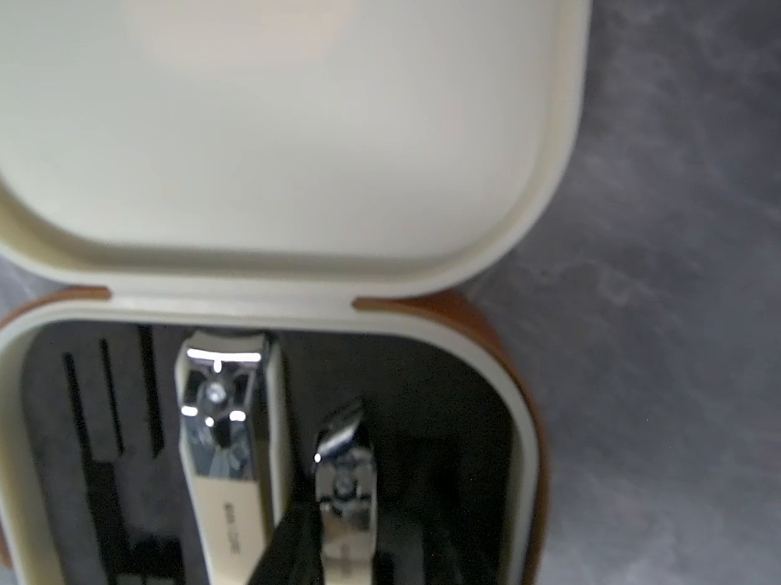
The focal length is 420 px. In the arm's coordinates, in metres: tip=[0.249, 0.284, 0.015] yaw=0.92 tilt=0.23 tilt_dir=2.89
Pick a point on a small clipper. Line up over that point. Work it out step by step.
Small clipper: pixel (346, 505)
Going straight down, the gripper lands at: (353, 510)
Offset right in the image ≈ 0.000 m
Offset up in the image ≈ 0.009 m
Image right, in the arm's axes = (cos(yaw), sin(yaw)) = (cos(0.92), sin(0.92)) = (0.606, 0.796)
Image up, in the arm's axes = (-sin(yaw), cos(yaw)) = (-0.796, 0.606)
Move = offset right × image right + offset up × image up = 0.000 × (0.606, 0.796) + 0.009 × (-0.796, 0.606) = (-0.007, 0.005) m
Target = tip + move = (0.249, 0.284) + (-0.007, 0.005) = (0.242, 0.289) m
Distance to move = √((-0.007)² + 0.005²) = 0.009 m
Lined up to begin with (within 0.02 m)? 0.009 < 0.02, so yes
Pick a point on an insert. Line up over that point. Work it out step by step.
Insert: pixel (104, 420)
Going straight down, the gripper lands at: (353, 510)
Offset right in the image ≈ -0.050 m
Offset up in the image ≈ 0.024 m
Image right, in the arm's axes = (cos(yaw), sin(yaw)) = (cos(0.92), sin(0.92)) = (0.606, 0.796)
Image up, in the arm's axes = (-sin(yaw), cos(yaw)) = (-0.796, 0.606)
Move = offset right × image right + offset up × image up = -0.050 × (0.606, 0.796) + 0.024 × (-0.796, 0.606) = (-0.049, -0.025) m
Target = tip + move = (0.249, 0.284) + (-0.049, -0.025) = (0.200, 0.259) m
Distance to move = √((-0.049)² + (-0.025)²) = 0.055 m
Lined up to begin with (within 0.02 m)? 0.055 ≥ 0.02, so no
